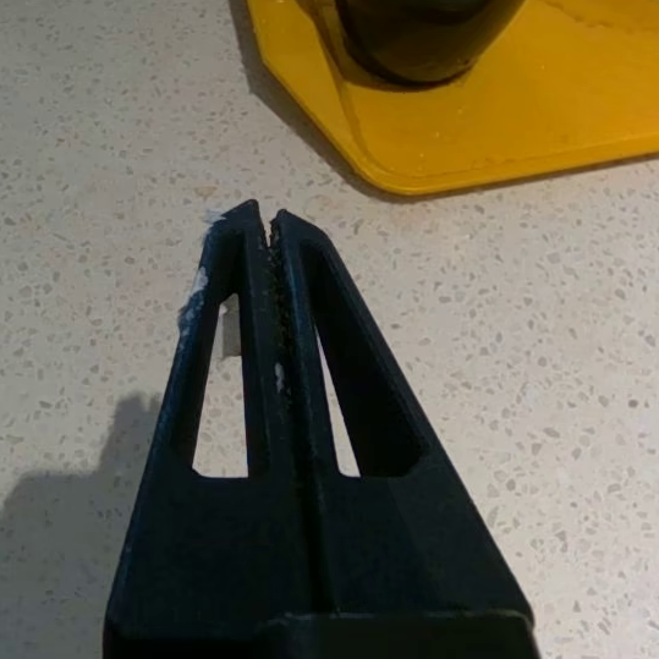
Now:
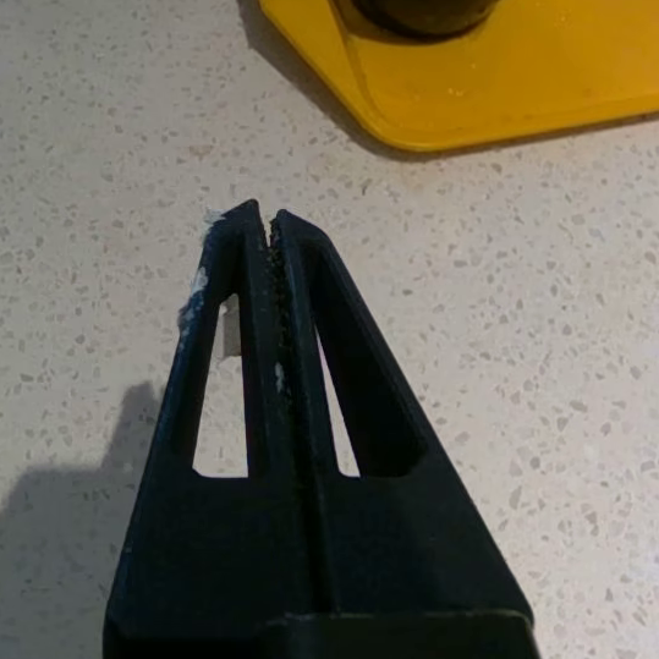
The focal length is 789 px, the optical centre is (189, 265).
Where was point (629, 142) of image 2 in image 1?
[602, 185]
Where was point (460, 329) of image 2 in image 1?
[444, 361]
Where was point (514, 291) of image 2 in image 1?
[493, 325]
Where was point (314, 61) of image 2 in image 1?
[311, 110]
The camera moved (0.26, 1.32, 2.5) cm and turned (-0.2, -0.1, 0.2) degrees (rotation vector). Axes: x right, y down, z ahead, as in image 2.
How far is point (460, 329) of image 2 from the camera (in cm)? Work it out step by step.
Same point in image 1: (444, 361)
Lens distortion: small
Without the rotation = (444, 361) rotated by (0.2, 0.1, -0.2) degrees = (446, 357)
Shift in y = 357 - 329 = 28 px
Pixels from centre = 357 - 265 = 92 px
Depth = (focal length × move down - pixels from centre × move ahead) / shift = (789 × 1.32 - 92 × 2.5) / 28 = (1041.48 - 230) / 28 = 811.48 / 28 = 29.0 cm
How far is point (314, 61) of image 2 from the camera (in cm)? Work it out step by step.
Same point in image 1: (311, 110)
Lens distortion: small
Without the rotation = (311, 110) rotated by (0.2, 0.1, -0.2) degrees = (312, 107)
Shift in y = 107 - 61 = 46 px
Pixels from centre = 107 - 265 = -158 px
Depth = (focal length × move down - pixels from centre × move ahead) / shift = (789 × 1.32 - (-158) × 2.5) / 46 = (1041.48 - (-395)) / 46 = 1436.48 / 46 = 31.2 cm
